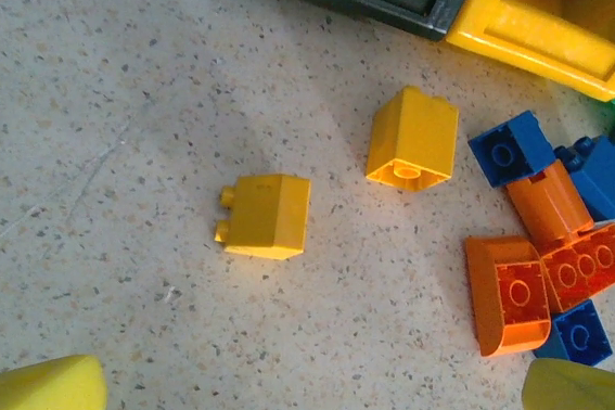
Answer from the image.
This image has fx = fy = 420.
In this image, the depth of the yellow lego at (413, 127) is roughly 8in.
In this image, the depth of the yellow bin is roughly 9in.
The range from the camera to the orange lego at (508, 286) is 8in.
